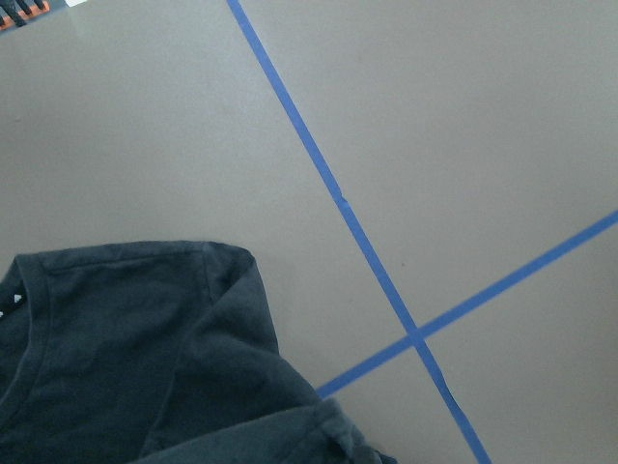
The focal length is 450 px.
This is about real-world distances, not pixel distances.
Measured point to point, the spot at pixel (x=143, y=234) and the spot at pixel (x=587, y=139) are 16.1 inches apart.
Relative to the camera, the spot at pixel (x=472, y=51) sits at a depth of 16.7 inches.
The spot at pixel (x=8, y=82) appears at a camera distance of 15.0 inches.
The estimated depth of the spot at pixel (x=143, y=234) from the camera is 14.5 inches.
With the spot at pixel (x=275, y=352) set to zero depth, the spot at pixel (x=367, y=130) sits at 2.2 inches.
